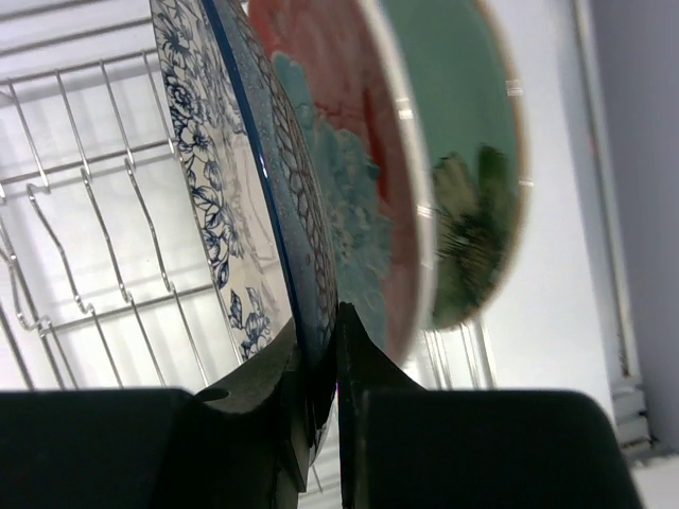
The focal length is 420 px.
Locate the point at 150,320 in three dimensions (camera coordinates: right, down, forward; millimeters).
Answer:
(-153, 50, 333)

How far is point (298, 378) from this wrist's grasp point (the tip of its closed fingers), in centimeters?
6.7

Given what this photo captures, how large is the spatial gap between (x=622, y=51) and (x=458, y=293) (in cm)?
30.1

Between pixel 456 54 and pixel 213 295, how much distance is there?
25.3cm

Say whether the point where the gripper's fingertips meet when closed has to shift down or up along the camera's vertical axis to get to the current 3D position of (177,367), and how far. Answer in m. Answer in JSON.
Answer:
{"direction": "down", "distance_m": 0.070}

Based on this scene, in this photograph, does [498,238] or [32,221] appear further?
[32,221]

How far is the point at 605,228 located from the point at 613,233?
1.1 cm

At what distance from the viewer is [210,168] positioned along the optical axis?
218mm

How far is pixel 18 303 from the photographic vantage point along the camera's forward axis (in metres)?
0.320

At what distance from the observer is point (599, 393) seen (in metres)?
0.390

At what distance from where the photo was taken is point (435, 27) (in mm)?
165

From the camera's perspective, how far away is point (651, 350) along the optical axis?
39.5 centimetres

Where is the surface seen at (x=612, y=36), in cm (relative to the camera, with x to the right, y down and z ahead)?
(23.2, -18.9, 35.5)

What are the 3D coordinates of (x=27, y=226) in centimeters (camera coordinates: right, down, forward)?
(-23.9, -2.4, 31.5)

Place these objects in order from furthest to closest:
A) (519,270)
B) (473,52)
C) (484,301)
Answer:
(519,270) > (484,301) > (473,52)

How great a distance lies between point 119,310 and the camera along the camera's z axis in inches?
12.95

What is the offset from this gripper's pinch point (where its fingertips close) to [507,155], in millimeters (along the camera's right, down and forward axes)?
(68, -58, 9)

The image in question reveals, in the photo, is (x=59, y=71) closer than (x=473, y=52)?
No

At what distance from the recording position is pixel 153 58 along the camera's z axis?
31.1 cm

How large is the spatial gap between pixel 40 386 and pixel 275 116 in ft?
1.120

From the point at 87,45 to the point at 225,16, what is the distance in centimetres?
27.6

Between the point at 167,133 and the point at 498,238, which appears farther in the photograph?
the point at 167,133

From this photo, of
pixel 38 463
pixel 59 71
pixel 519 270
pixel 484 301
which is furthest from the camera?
pixel 519 270

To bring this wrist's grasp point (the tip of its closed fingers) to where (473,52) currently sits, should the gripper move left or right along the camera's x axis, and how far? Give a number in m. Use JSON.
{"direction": "right", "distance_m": 0.054}

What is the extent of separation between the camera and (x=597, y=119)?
1.227ft

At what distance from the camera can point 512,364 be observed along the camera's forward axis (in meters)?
0.376

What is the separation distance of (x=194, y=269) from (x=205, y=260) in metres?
0.012
